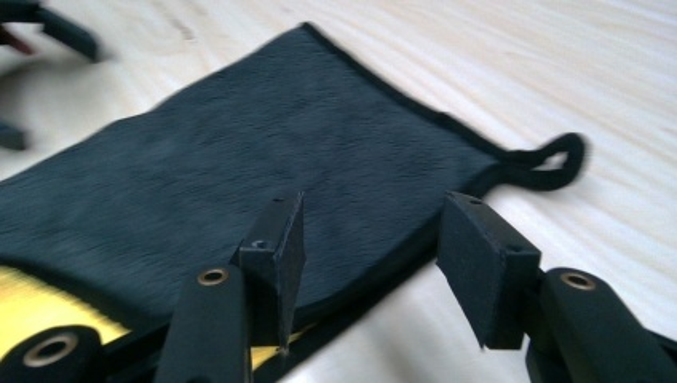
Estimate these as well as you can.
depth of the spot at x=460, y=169 approx. 17.6cm
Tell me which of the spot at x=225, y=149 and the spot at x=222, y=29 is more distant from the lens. the spot at x=222, y=29
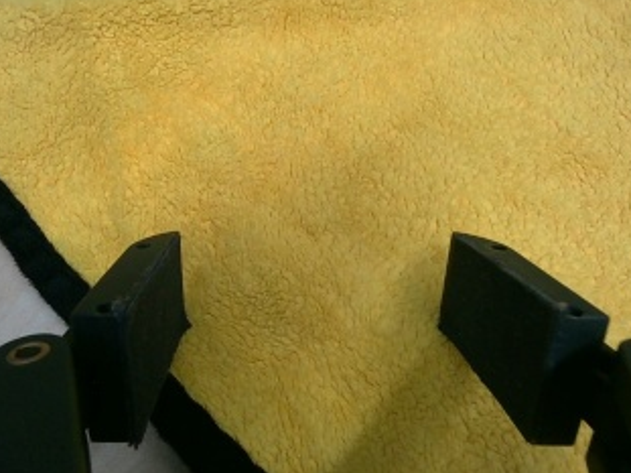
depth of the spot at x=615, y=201 approx. 11.8cm
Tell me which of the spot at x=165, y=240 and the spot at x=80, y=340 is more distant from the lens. the spot at x=165, y=240
